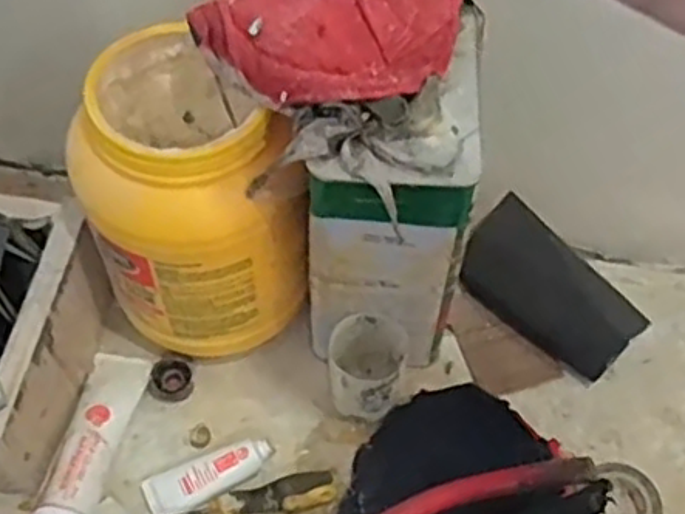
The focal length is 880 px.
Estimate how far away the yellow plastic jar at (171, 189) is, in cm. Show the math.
Opposite edges: (130, 33), (255, 348)
True size ~ 24.3 cm
Size in the image = sqrt((255 - 130)**2 + (348 - 33)**2) = 339 px
Depth = focal length * true size / size in the image = 880 * 24.3 / 339 = 63.1 cm
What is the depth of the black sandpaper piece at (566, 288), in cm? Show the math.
Opposite edges: (474, 226), (616, 359)
True size ~ 15.6 cm
Size in the image = sqrt((616 - 474)**2 + (359 - 226)**2) = 195 px
Depth = focal length * true size / size in the image = 880 * 15.6 / 195 = 70.4 cm
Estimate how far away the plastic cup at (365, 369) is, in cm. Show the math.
Opposite edges: (370, 315), (370, 425)
True size ~ 8.2 cm
Size in the image = 425 - 315 = 110 px
Depth = focal length * true size / size in the image = 880 * 8.2 / 110 = 65.6 cm
